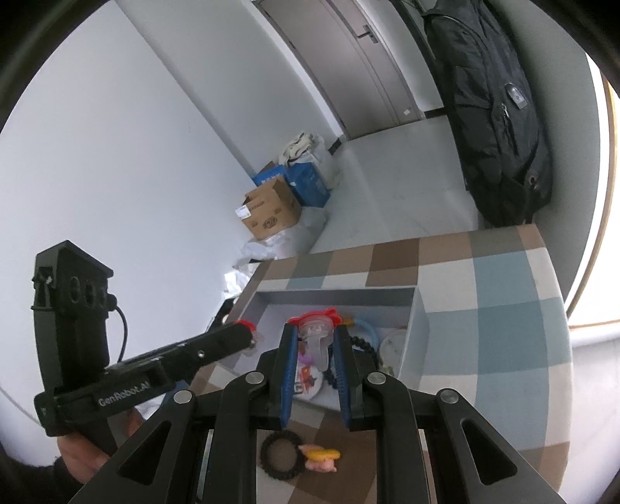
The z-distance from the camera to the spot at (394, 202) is 1.12 m.
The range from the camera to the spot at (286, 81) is 1.65 m.
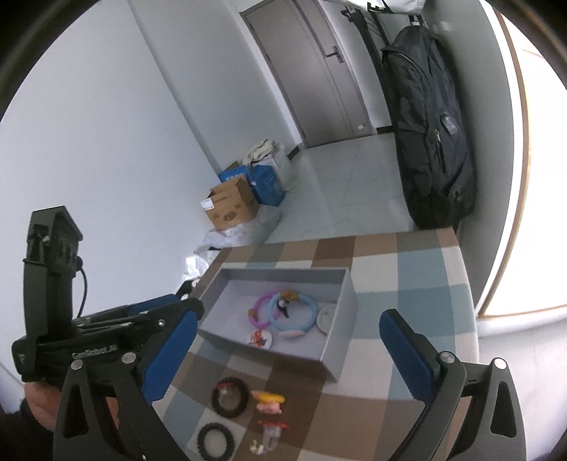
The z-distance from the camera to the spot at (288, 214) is 1.39 m.
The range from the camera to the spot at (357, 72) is 1.62 m.
